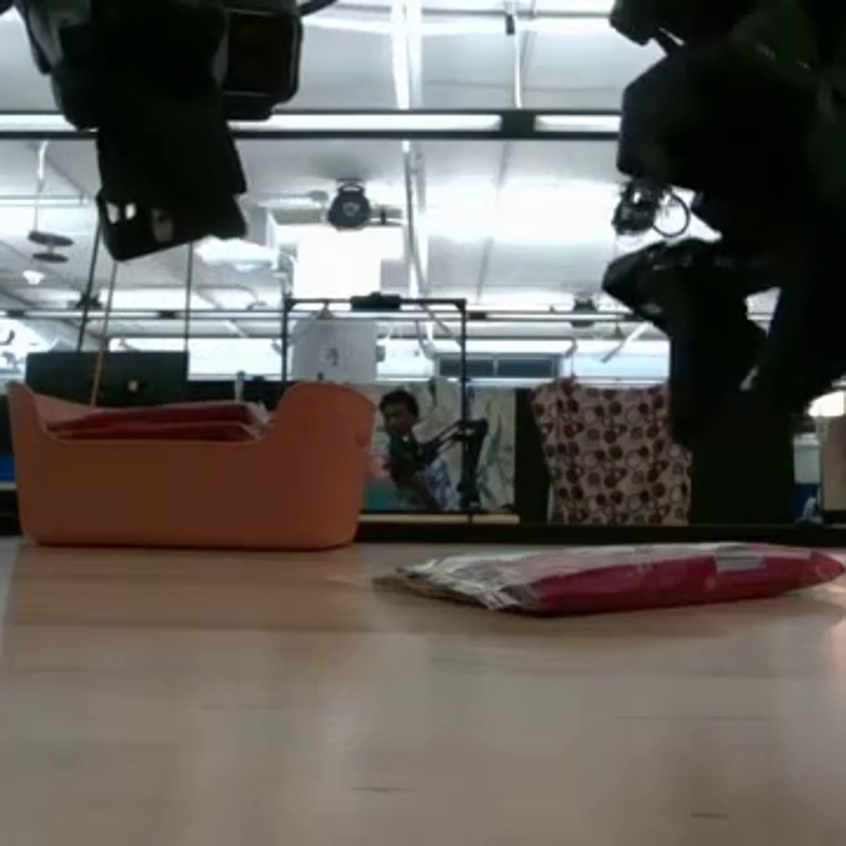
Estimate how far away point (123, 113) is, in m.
0.29
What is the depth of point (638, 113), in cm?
28.6
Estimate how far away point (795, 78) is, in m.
0.25
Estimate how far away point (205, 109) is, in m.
0.30
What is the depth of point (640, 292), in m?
0.34
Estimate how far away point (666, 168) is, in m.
0.30
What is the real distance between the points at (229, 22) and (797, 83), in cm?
23.9
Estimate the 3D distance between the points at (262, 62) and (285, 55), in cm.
1.2
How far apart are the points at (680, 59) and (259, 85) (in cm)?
20.4
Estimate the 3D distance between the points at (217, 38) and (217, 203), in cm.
6.3
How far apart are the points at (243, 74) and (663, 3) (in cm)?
19.2
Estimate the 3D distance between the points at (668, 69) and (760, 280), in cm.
10.3
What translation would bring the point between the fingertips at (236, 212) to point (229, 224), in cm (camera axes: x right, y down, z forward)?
-0.5, 0.3, 0.8
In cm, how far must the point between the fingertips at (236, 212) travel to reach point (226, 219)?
1.1
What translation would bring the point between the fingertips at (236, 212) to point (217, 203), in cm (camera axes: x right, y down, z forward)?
-1.1, -0.8, 1.3
